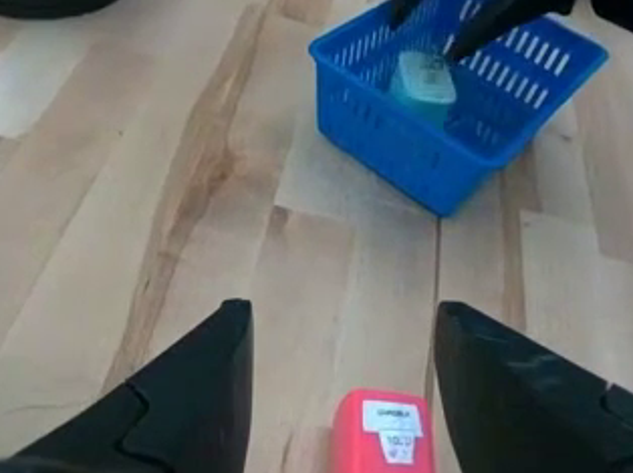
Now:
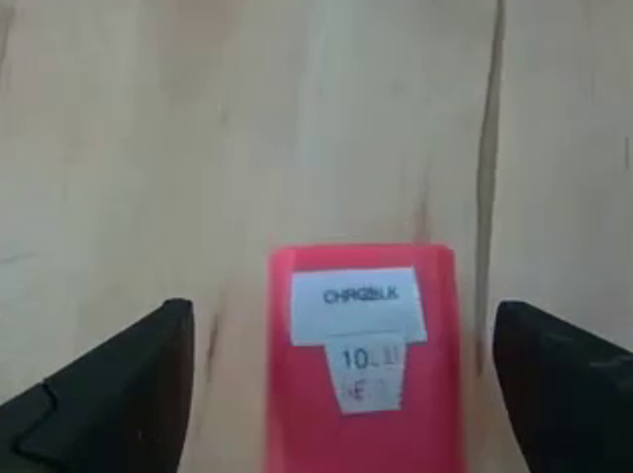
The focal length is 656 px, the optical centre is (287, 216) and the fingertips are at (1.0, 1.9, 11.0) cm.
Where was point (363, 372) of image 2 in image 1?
[396, 446]
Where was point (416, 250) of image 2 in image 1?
[417, 399]
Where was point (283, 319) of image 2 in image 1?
[358, 418]
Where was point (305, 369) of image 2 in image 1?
[370, 441]
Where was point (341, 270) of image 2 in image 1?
[384, 401]
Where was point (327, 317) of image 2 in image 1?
[379, 420]
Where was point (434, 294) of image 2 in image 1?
[425, 418]
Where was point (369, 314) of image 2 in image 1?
[397, 422]
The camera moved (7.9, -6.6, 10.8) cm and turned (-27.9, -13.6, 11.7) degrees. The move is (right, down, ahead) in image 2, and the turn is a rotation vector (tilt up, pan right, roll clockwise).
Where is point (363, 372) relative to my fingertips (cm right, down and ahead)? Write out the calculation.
Match in image 1: (396, 446)
Lens distortion: small
Without the rotation = (396, 446) rotated by (27.9, 13.6, -11.7) degrees = (574, 78)
Shift in y = 78 - 372 = -294 px
Pixels from centre = 78 - 216 = -138 px
Depth = (focal length * move down - pixels from centre * move ahead) / shift = (656 * (-6.6) - (-138) * 10.8) / (-294) = (-4329.6 - (-1490.4)) / (-294) = -2839.2 / (-294) = 9.7 cm
Right of the camera = (x - centre x) * depth / focal length = (363 - 287) * 9.7 / 656 = 1.1 cm
Down from the camera = (y - centre y) * depth / focal length = (372 - 216) * 9.7 / 656 = 2.3 cm
Offset = (right, down, depth) - fingertips = (1.1, 2.3, 9.7) - (1.0, 1.9, 11.0) = (0.1, 0.4, -1.3) cm
Would closing now pinch that exact spot? yes
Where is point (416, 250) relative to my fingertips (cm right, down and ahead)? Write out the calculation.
Match in image 1: (417, 399)
Lens distortion: small
Without the rotation = (417, 399) rotated by (27.9, 13.6, -11.7) degrees = (595, 25)
Shift in y = 25 - 250 = -225 px
Pixels from centre = 25 - 216 = -191 px
Depth = (focal length * move down - pixels from centre * move ahead) / shift = (656 * (-6.6) - (-191) * 10.8) / (-225) = (-4329.6 - (-2062.8)) / (-225) = -2266.8 / (-225) = 10.1 cm
Right of the camera = (x - centre x) * depth / focal length = (416 - 287) * 10.1 / 656 = 2.0 cm
Down from the camera = (y - centre y) * depth / focal length = (250 - 216) * 10.1 / 656 = 0.5 cm
Offset = (right, down, depth) - fingertips = (2.0, 0.5, 10.1) - (1.0, 1.9, 11.0) = (1.0, -1.4, -0.9) cm
Would closing now pinch that exact spot? maybe
